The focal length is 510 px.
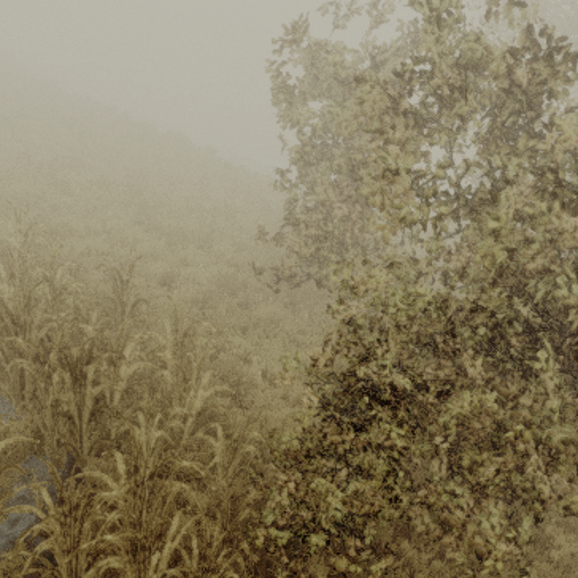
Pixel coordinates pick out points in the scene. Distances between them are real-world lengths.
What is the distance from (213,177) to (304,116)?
447 inches

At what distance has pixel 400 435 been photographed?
361 centimetres

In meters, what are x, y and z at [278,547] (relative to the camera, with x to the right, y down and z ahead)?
(-0.10, 2.61, 4.98)

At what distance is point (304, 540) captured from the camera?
13.7 feet

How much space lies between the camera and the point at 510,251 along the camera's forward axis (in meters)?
4.11

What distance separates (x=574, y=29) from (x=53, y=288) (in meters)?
15.5

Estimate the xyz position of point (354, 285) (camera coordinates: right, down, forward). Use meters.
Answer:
(0.54, -0.02, 4.20)

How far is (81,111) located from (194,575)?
79.6ft

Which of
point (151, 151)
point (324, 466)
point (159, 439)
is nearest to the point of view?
point (324, 466)

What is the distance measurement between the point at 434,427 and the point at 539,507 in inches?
54.2

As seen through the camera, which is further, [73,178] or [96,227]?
[73,178]

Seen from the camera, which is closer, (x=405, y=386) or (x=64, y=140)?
(x=405, y=386)

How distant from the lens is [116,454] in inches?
158

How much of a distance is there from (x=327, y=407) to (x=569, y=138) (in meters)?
2.88

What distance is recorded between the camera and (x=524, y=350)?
474cm

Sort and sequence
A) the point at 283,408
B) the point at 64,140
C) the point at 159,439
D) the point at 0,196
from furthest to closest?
the point at 64,140 → the point at 0,196 → the point at 283,408 → the point at 159,439

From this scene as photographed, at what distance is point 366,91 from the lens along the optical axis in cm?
495

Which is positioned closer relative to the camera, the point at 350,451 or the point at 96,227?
the point at 350,451

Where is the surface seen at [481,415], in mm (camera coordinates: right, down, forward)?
(1781, 1173, 4617)
